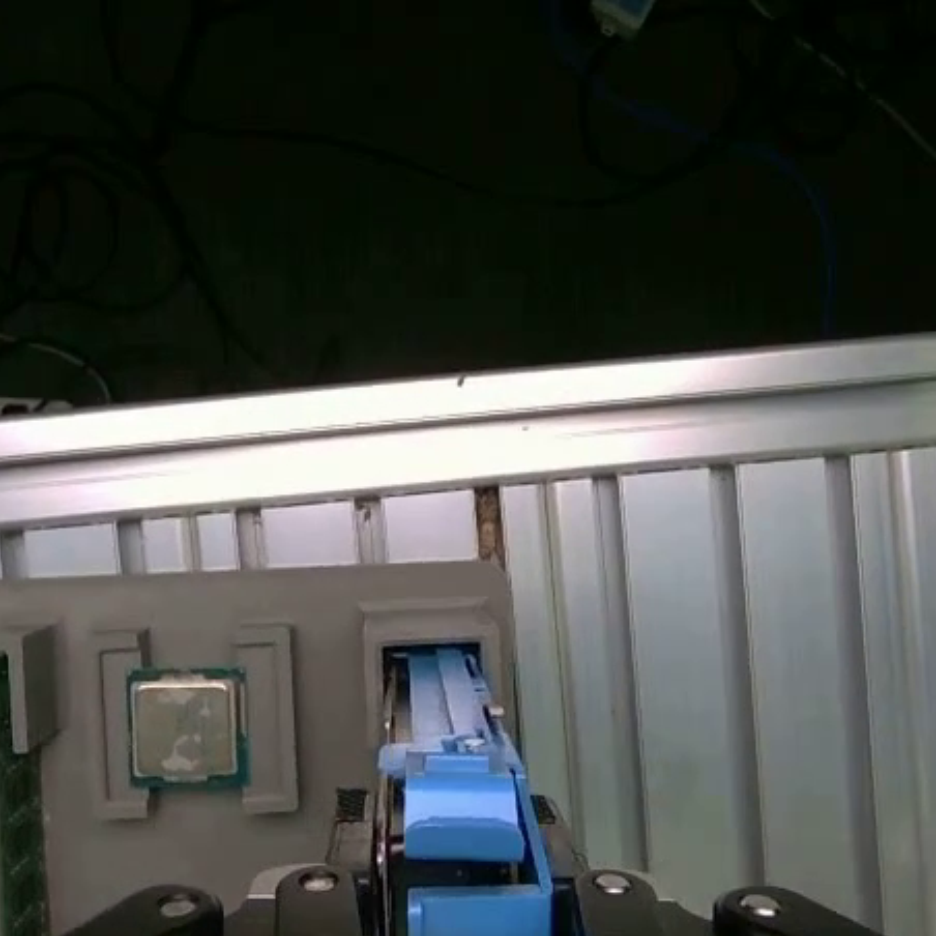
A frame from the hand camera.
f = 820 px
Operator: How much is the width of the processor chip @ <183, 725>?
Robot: 3.5 centimeters
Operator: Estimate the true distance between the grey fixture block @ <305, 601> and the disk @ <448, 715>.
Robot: 10.0 centimeters
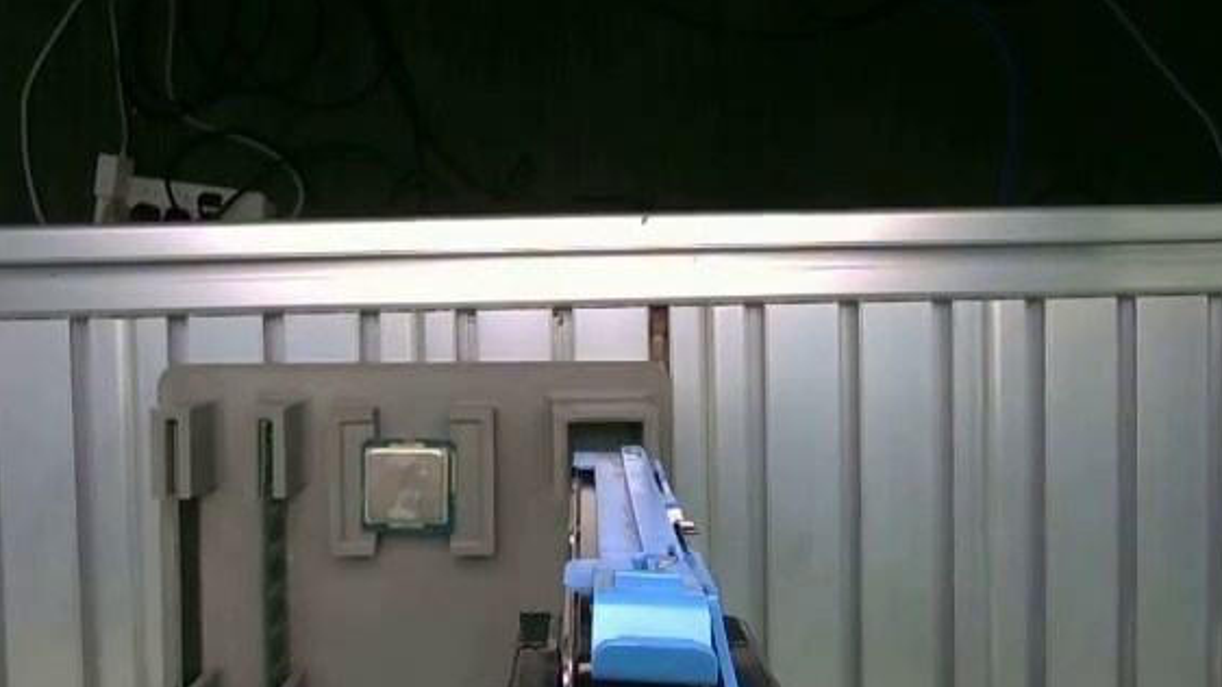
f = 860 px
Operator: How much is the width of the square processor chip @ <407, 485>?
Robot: 3.4 centimeters
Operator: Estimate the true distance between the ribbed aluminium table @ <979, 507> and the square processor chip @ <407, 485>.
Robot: 24.0 centimeters
